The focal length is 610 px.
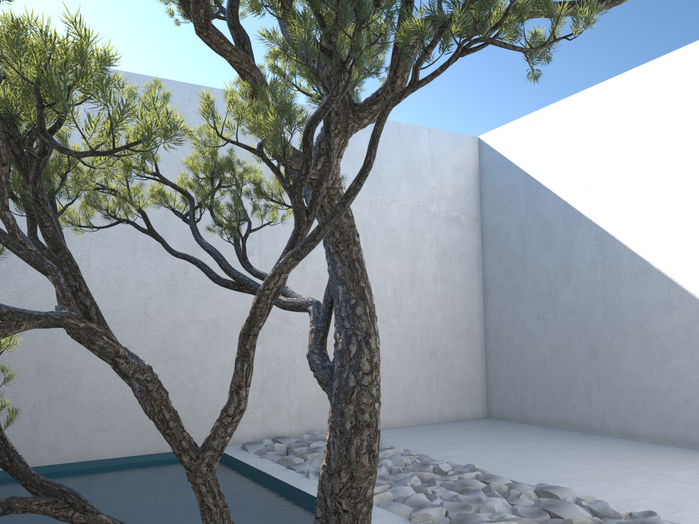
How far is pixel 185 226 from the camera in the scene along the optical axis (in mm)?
4606

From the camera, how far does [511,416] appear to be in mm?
5550

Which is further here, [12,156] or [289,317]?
[289,317]

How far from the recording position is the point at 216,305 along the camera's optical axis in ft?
15.3

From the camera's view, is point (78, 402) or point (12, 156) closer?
point (12, 156)

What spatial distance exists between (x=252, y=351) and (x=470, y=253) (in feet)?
15.1

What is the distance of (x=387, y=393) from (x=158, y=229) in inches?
92.8

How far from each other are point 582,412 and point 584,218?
5.14 feet

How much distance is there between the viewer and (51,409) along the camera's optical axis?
4.01 metres

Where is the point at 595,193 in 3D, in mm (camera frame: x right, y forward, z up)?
(1947, 4913, 538)

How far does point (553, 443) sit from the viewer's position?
14.4 ft

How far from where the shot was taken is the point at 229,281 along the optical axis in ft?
7.21

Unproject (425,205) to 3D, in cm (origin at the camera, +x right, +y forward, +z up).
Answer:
(70, 575, 52)

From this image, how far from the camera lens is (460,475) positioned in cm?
332

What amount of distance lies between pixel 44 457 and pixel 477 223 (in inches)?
166

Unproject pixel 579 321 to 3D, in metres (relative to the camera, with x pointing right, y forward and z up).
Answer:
(1.87, 4.96, -0.48)

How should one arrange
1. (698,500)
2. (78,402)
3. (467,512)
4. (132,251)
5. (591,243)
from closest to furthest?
(467,512) < (698,500) < (78,402) < (132,251) < (591,243)

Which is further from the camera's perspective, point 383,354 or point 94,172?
point 383,354

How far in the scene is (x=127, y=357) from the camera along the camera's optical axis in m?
1.32

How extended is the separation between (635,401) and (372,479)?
3463 millimetres

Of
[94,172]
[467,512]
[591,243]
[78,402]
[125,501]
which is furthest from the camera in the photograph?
[591,243]

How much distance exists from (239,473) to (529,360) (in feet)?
9.32

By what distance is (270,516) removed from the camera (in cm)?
286
